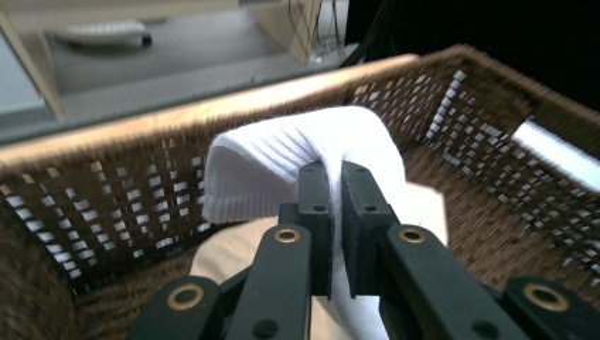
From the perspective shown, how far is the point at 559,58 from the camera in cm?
96.9

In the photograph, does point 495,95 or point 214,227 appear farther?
point 495,95

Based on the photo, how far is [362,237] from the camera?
0.077 m

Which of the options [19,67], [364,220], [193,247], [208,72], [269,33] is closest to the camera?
[364,220]

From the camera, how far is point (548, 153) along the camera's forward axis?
0.876ft

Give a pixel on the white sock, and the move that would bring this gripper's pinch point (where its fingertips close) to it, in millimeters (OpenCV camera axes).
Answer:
(304, 150), offset (-8, -15, 9)

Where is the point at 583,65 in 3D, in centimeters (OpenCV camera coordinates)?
(85.7, -31.5, 92.4)

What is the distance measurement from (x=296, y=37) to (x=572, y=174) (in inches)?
61.87

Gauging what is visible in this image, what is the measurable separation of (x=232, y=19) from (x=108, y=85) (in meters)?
0.947

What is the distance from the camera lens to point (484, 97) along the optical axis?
0.295 metres

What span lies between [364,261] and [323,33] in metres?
1.869

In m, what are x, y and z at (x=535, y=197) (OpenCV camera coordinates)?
(0.221, 0.026, 0.286)

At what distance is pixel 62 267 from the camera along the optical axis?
0.645 feet

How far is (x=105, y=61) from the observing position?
1.512m

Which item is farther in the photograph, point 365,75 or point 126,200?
point 365,75

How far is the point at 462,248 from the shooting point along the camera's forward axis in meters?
0.276

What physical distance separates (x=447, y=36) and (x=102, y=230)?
56.41 inches

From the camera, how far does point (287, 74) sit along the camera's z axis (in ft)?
5.264
